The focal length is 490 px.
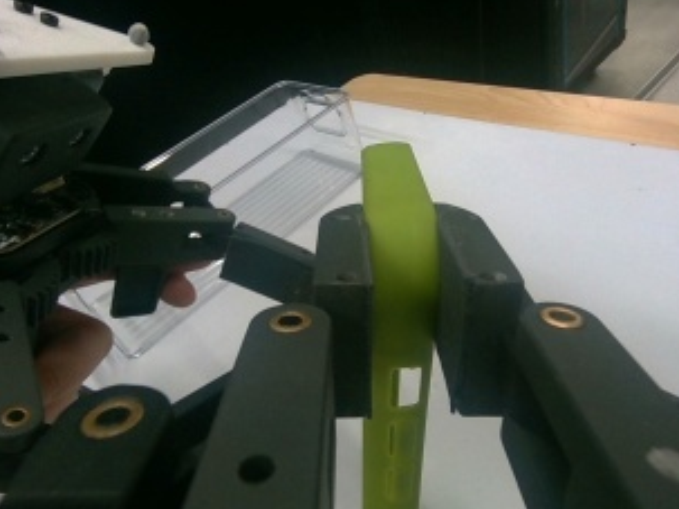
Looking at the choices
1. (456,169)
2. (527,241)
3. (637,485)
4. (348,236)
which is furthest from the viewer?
(456,169)

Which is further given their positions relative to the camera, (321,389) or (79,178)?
(79,178)

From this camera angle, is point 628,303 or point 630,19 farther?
point 630,19

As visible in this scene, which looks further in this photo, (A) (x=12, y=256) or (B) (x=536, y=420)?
(A) (x=12, y=256)

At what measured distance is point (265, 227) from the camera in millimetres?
425

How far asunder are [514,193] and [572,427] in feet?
1.075

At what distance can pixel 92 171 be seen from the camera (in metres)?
0.187

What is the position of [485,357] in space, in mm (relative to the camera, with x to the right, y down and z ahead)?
(25, 17, 80)

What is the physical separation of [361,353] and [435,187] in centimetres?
33.5

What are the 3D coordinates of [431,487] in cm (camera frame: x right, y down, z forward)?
(4.2, 10.7, 22.0)

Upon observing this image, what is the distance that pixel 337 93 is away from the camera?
0.403m

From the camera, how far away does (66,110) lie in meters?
0.144

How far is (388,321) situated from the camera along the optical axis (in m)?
0.097

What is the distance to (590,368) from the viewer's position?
6.1 cm

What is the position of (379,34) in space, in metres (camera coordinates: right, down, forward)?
(0.118, -0.631, 1.394)

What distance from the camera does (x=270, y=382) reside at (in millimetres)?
63

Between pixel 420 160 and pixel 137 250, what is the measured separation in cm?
30.7

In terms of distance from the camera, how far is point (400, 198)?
0.337 feet

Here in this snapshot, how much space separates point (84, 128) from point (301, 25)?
114.5 centimetres

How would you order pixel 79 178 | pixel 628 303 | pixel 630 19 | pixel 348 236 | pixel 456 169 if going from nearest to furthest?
pixel 348 236 → pixel 79 178 → pixel 628 303 → pixel 456 169 → pixel 630 19

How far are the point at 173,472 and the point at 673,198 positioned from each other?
1.134 ft

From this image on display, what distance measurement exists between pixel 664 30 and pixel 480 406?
248.4 cm

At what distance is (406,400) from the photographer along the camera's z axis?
109 mm
